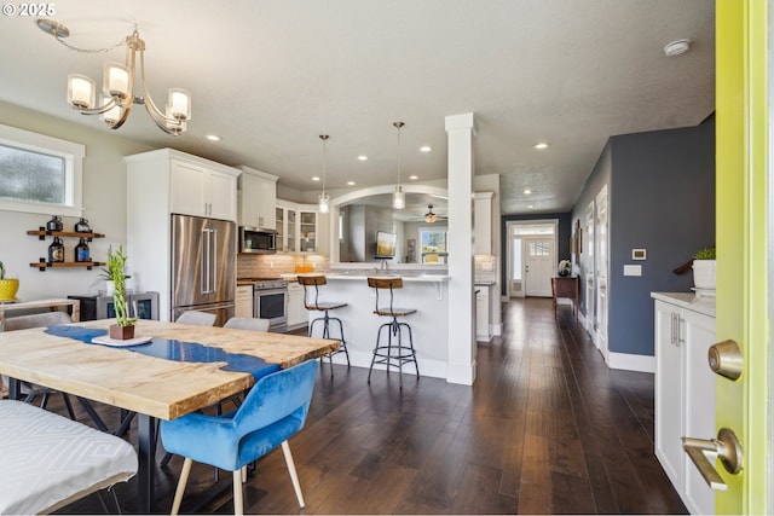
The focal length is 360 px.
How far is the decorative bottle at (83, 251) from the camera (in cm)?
389.8
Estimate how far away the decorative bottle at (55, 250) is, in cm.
368.4
